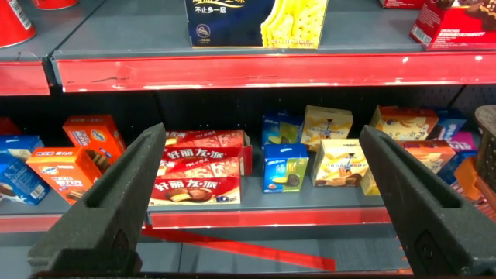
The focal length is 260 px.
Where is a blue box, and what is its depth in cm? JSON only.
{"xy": [287, 156], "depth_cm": 57.0}
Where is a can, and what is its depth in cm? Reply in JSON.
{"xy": [18, 31], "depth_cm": 33.3}
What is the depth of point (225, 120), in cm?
76.6
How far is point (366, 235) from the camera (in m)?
0.94
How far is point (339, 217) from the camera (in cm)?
66.2
